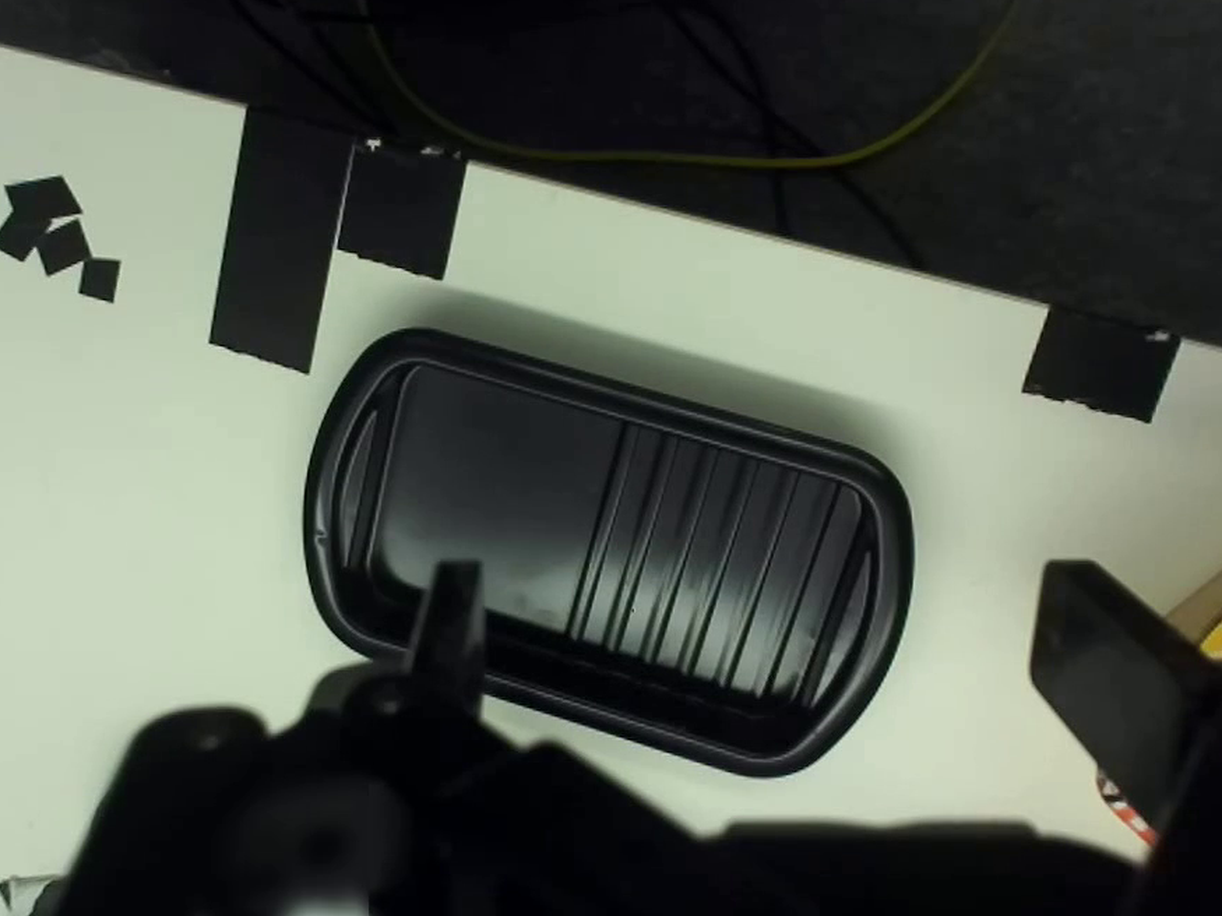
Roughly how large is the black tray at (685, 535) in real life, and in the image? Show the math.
True size ~ 25.6 cm
Opposite edges: (308, 474), (897, 639)
Size in the image = sqrt((897 - 308)**2 + (639 - 474)**2) = 612 px
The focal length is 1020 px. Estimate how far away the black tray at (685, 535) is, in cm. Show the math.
Depth = focal length * true size / size in the image = 1020 * 25.6 / 612 = 42.7 cm
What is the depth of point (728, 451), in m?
0.433
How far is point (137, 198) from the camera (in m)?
0.456
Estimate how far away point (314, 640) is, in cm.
50.1
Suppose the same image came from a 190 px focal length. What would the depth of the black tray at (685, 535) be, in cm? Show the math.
Depth = focal length * true size / size in the image = 190 * 25.6 / 612 = 7.9 cm
